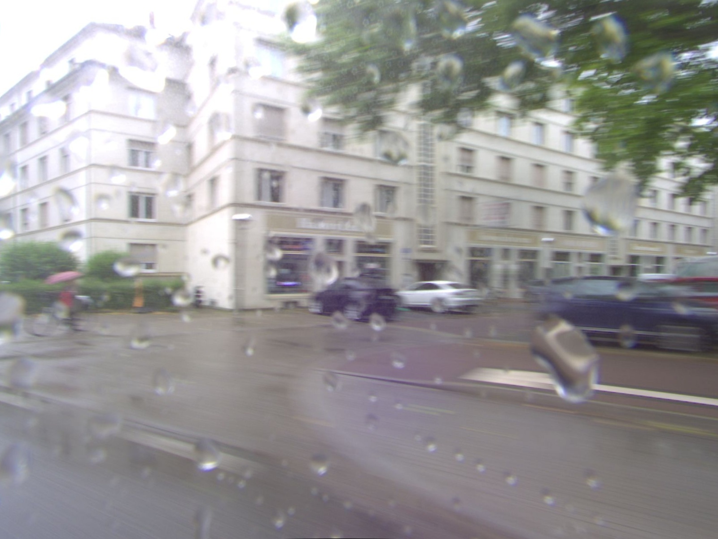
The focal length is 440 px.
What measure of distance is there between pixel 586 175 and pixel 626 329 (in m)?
31.8

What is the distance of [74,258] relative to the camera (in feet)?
69.8

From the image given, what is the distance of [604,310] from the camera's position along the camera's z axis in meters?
9.43

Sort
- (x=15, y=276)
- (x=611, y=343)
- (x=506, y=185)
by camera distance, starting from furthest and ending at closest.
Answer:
1. (x=506, y=185)
2. (x=15, y=276)
3. (x=611, y=343)

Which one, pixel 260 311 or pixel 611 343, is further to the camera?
pixel 260 311

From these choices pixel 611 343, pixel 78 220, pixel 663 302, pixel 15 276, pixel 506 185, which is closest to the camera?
pixel 663 302

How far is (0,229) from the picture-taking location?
3488 cm

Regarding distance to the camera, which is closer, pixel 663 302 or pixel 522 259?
pixel 663 302

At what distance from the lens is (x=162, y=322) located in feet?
49.3

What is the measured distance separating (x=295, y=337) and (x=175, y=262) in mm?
18992

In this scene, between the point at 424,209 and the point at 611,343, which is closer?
the point at 611,343

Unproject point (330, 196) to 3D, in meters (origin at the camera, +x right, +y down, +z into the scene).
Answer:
(-1.54, -3.77, 23.96)

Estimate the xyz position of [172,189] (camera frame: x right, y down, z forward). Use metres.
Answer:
(-11.70, -4.83, 27.16)

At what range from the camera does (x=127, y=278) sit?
20.0 m

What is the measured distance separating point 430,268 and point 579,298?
54.5ft

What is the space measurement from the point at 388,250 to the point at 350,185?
4.30 metres

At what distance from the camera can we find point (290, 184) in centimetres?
2190

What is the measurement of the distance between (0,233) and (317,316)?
32.8 metres

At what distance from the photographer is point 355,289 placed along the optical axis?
54.7ft

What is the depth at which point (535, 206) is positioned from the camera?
1311 inches

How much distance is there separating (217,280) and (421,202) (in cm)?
1438

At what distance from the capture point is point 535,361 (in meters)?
7.57

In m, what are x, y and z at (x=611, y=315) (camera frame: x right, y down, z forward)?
(5.17, 0.92, 9.31)
